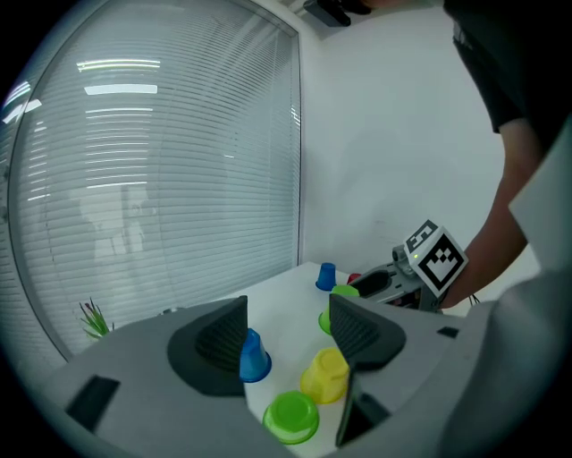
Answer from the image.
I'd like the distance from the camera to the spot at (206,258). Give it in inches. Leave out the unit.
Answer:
15.2
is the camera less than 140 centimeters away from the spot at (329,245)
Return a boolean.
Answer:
true
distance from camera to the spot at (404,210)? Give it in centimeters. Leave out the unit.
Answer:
38.8
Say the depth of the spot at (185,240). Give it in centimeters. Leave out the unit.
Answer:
33.8
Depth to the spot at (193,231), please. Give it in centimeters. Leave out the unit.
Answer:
35.2
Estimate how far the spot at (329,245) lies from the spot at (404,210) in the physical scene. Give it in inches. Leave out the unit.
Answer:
13.1
